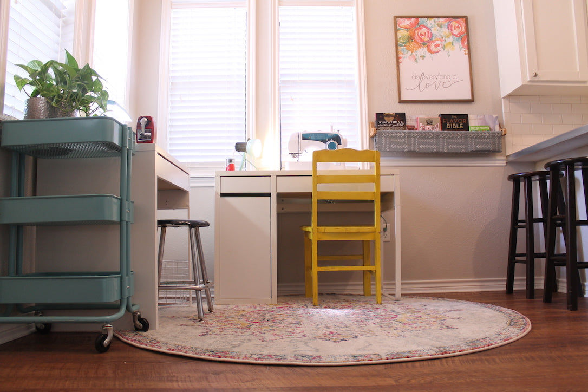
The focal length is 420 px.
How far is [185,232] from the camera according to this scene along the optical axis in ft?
10.3

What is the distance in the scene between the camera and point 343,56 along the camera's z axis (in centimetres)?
346

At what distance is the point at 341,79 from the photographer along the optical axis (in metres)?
3.43

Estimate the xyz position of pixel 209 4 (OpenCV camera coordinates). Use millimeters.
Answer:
(-686, -1559, 3441)

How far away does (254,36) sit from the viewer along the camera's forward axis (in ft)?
11.1

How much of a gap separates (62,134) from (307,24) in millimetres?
2387

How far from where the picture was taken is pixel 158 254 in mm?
2227

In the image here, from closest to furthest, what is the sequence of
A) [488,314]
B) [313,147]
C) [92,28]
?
[488,314] < [92,28] < [313,147]

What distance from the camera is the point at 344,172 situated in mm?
2693

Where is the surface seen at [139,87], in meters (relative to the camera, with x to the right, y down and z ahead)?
(-1.23, -0.86, 3.35)

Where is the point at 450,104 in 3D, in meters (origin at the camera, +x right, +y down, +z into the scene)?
(1.25, -0.73, 3.38)

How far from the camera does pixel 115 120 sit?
1688 mm

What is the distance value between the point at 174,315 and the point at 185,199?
80 cm

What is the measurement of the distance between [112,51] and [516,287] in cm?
345

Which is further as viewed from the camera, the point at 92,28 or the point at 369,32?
the point at 369,32

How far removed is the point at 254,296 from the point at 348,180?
92cm

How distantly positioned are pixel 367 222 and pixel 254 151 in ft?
3.28

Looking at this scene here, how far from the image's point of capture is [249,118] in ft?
10.9

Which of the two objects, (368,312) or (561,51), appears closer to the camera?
(368,312)

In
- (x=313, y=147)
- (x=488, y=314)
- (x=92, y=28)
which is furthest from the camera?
(x=313, y=147)

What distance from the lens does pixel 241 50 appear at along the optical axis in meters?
3.43

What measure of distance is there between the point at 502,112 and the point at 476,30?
71 centimetres
